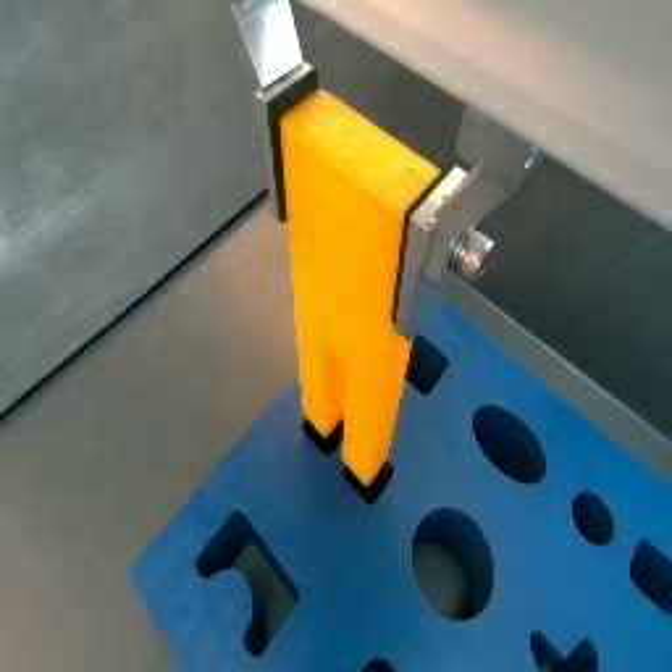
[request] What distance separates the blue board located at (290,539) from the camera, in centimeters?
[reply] 21.8
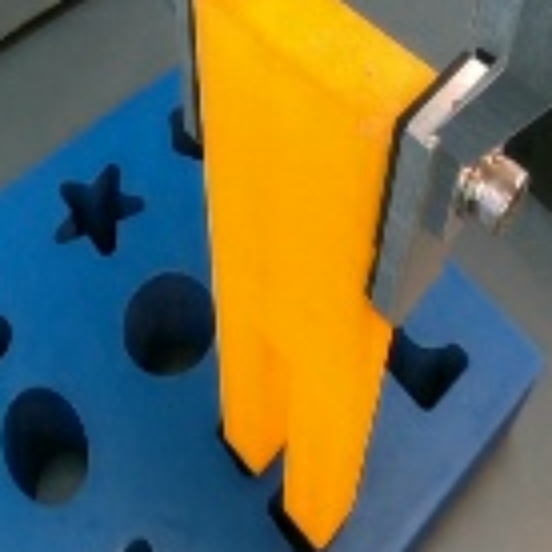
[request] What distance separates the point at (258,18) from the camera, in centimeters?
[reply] 12.5
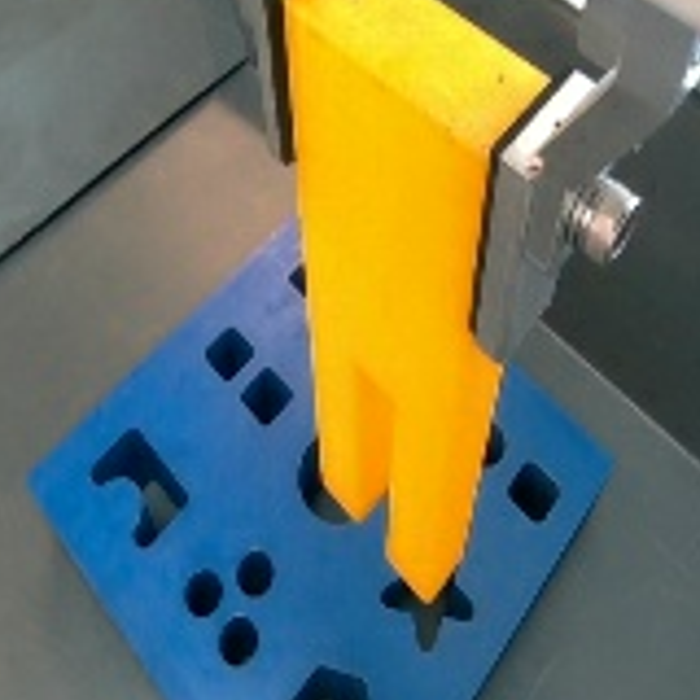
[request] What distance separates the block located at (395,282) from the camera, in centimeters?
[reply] 14.7
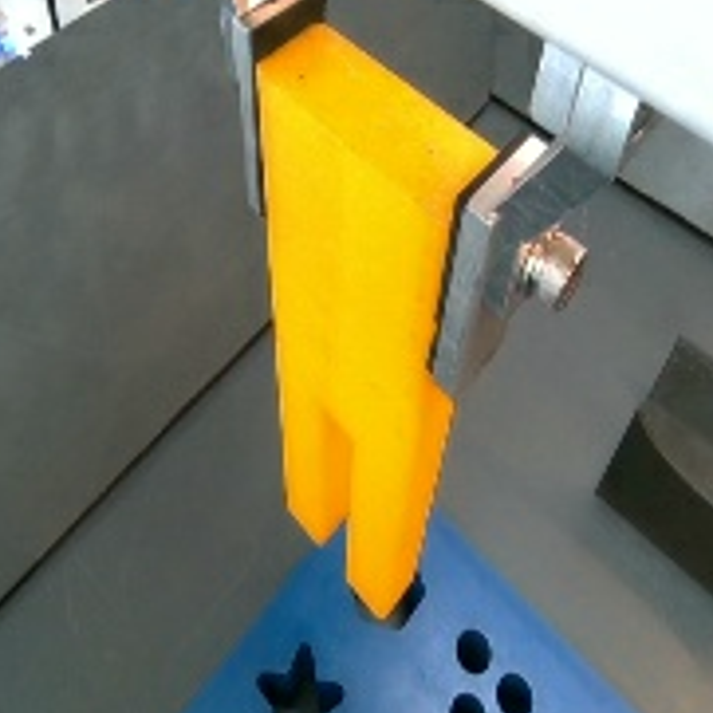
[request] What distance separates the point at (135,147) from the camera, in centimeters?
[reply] 42.9
